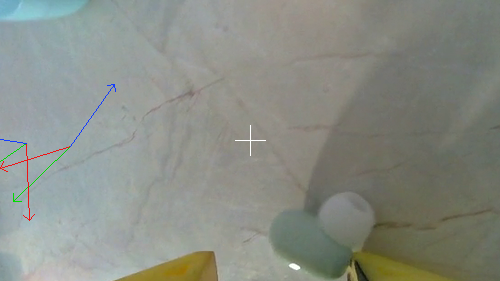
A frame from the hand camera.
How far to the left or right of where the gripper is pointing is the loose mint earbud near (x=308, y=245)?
right by 0.7 cm
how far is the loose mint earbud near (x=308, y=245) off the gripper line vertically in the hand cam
up by 0.7 cm
